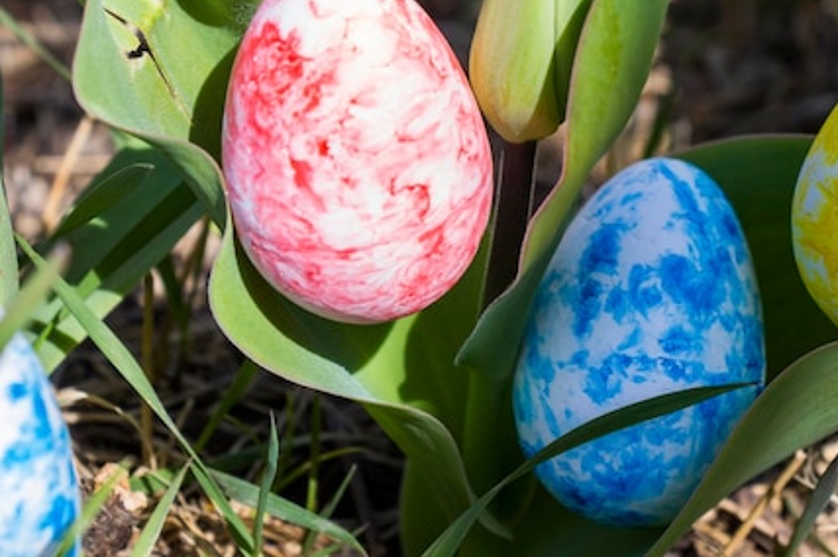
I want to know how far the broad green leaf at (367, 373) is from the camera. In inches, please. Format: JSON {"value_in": 15.9}
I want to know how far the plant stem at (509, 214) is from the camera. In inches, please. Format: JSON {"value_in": 15.7}
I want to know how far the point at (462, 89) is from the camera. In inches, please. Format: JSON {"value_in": 14.7}
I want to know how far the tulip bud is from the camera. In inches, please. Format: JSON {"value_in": 14.4}
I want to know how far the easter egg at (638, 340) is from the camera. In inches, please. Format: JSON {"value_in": 15.4}
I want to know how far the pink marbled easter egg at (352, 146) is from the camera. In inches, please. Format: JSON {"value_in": 14.2}
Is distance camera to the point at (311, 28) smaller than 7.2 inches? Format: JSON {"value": false}
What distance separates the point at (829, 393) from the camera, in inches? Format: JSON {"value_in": 14.8}
